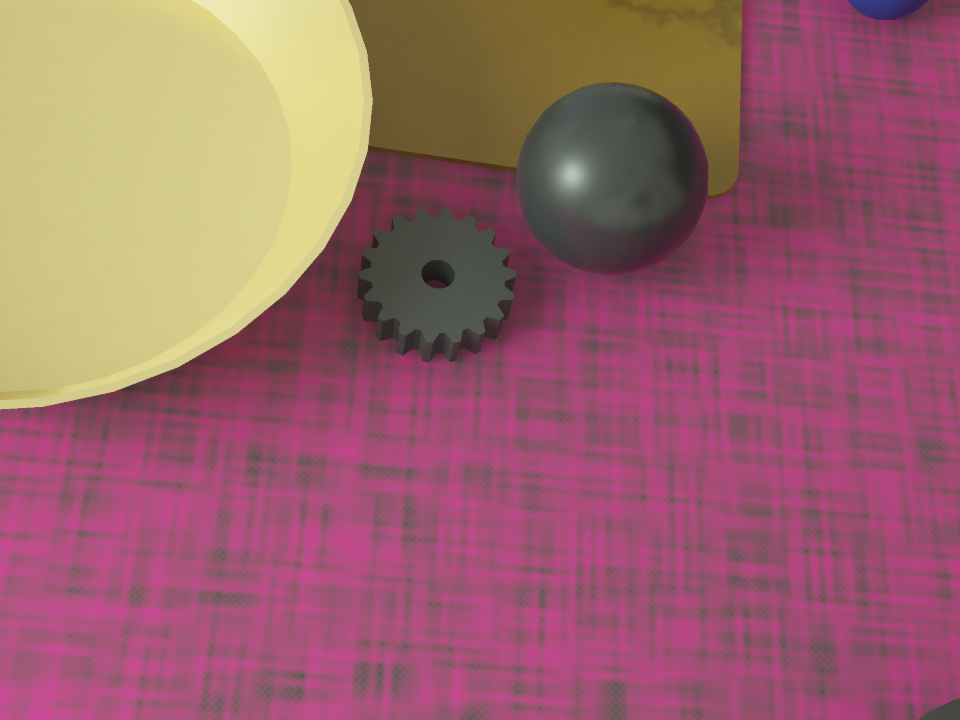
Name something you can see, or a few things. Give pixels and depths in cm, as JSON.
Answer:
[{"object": "ball", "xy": [612, 178], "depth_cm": 51.1}]

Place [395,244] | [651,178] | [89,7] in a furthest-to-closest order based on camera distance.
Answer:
1. [89,7]
2. [395,244]
3. [651,178]

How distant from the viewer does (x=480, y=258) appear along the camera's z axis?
1.800 ft

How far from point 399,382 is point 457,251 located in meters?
0.051

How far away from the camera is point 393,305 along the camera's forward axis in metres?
0.536

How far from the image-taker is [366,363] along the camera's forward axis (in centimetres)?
54.0

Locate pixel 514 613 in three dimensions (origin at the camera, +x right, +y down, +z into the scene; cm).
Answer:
(1.1, 8.2, 50.4)

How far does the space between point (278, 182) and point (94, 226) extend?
2.62 inches

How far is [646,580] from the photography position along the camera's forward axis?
0.514 meters

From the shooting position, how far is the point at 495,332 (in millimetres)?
546

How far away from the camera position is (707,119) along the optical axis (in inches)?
23.78

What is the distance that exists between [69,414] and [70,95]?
0.126 m

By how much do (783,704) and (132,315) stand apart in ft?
0.822

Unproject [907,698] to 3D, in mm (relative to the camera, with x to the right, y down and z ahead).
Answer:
(138, 109, 505)

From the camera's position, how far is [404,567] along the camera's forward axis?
0.507 metres

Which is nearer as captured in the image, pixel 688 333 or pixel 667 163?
pixel 667 163

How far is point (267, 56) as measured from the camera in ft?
1.916

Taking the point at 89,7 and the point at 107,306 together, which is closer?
the point at 107,306
